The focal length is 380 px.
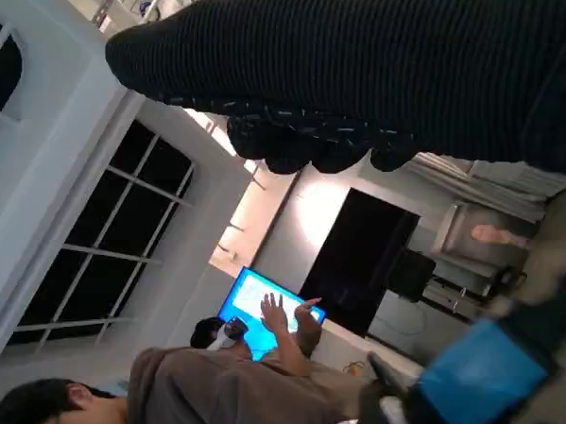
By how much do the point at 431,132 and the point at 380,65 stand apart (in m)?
0.01

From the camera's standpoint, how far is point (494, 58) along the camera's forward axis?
0.181ft

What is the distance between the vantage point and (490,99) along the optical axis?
0.186 ft

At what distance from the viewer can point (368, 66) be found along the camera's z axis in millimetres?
63

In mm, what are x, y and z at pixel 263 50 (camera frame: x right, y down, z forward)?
(-4, -29, 68)

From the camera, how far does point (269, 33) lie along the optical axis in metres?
0.07

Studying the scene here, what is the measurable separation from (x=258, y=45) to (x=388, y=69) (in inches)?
0.94

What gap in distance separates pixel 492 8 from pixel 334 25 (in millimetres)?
24

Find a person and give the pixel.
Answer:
(232, 384)

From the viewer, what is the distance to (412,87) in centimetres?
6.1

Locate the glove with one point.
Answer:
(384, 69)

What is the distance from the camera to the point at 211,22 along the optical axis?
0.07m

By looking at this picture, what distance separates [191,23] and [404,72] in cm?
4.3

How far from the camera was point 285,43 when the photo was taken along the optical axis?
0.07m

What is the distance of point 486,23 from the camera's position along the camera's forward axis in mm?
56

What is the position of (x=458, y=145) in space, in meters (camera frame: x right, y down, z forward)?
(0.029, -0.011, 0.063)

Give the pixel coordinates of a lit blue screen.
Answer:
[252, 293]
